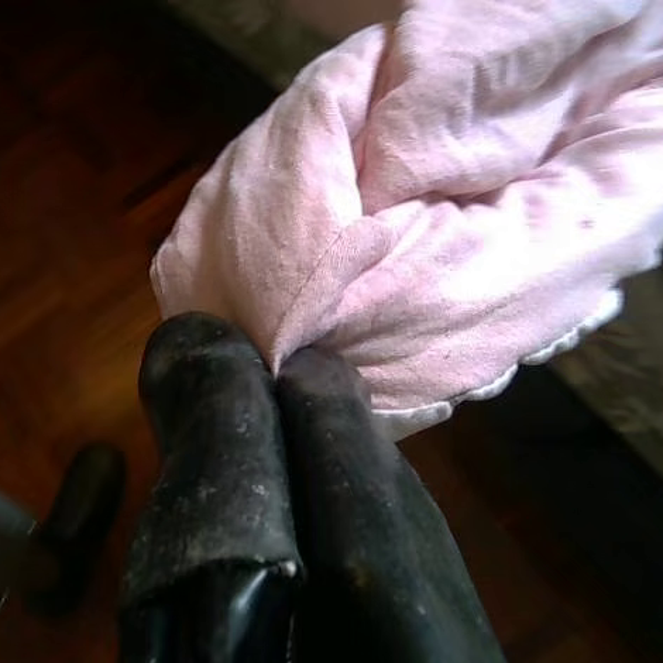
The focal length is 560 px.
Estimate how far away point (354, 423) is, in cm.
6.7
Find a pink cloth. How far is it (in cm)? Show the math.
Position in the image: (435, 212)
Opposite edges: (330, 52), (601, 322)
Apparent size = √((601 - 330)² + (322 - 52)²) = 383 px
True size ≈ 8.5 cm
Distance from the camera = focal length × true size / apparent size = 560 × 8.5 / 383 = 12.4 cm
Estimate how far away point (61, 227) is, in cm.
85.3
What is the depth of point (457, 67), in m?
0.113
